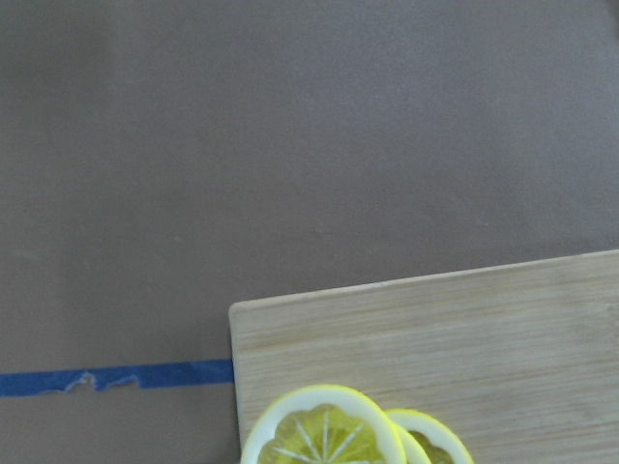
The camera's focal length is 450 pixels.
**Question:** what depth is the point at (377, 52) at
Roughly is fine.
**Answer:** ~0.23 metres

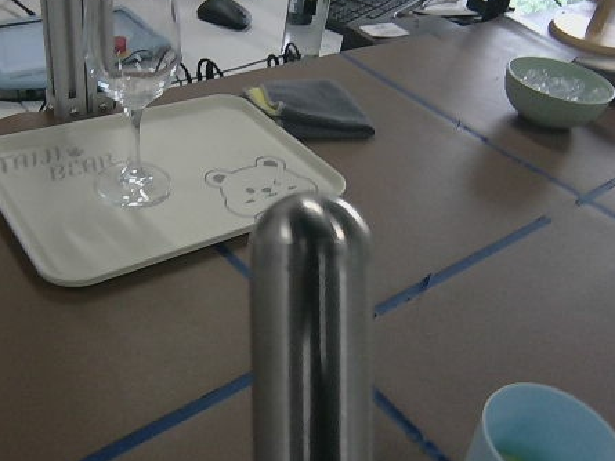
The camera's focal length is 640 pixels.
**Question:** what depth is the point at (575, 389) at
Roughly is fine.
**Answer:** ~0.50 metres

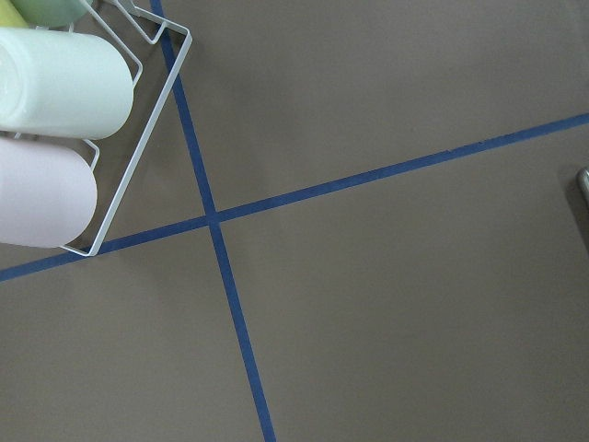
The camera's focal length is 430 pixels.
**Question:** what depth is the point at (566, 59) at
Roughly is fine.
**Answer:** ~0.42 metres

